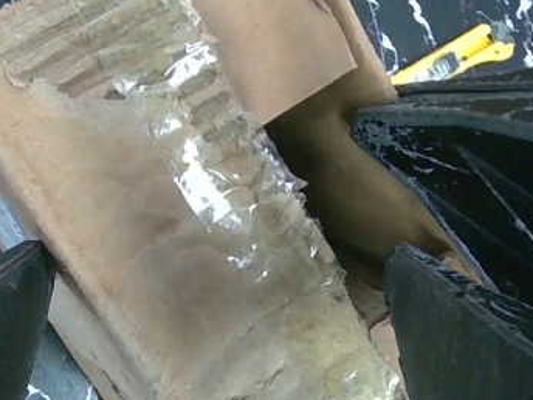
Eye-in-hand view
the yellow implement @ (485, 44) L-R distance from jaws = Right: 0.204 meters
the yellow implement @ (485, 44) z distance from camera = 0.468 meters
